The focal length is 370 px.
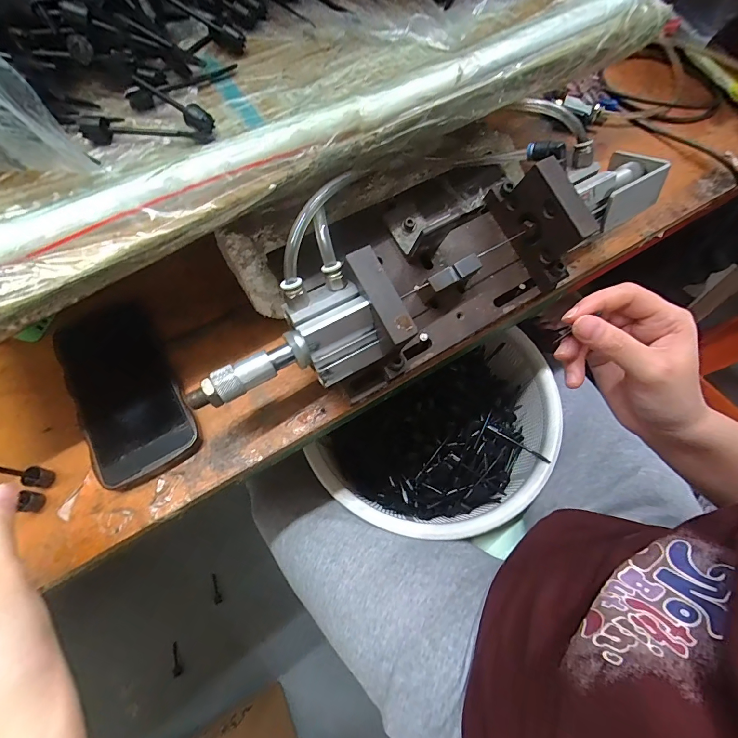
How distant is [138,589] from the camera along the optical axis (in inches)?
33.48

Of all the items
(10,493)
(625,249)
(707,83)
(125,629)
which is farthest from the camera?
(125,629)

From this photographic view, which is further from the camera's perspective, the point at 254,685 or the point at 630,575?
the point at 254,685

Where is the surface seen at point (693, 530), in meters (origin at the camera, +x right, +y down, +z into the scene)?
(0.225, 0.112, 0.260)

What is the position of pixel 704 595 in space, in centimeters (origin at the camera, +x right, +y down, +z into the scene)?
(20.2, 13.6, 22.6)

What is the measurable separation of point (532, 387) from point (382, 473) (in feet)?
0.833

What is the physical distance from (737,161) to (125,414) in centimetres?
73.7

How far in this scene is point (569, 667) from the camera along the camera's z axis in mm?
207

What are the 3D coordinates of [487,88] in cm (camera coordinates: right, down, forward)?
(9.3, -21.8, 29.2)

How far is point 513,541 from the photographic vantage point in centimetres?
51.6

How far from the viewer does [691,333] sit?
0.240 metres

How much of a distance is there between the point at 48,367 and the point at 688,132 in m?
0.788

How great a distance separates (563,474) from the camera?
0.458 m

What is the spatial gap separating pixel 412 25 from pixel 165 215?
25.9 cm

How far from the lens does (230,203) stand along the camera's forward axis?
0.243 metres

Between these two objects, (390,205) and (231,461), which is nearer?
(231,461)

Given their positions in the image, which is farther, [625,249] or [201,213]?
[625,249]

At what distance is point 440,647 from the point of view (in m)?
0.350

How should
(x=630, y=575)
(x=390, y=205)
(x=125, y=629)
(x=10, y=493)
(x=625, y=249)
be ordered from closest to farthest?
(x=10, y=493) < (x=630, y=575) < (x=390, y=205) < (x=625, y=249) < (x=125, y=629)

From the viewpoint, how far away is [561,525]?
1.306 feet

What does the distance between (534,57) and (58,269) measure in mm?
378

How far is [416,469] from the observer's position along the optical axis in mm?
517

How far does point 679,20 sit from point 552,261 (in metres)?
0.433
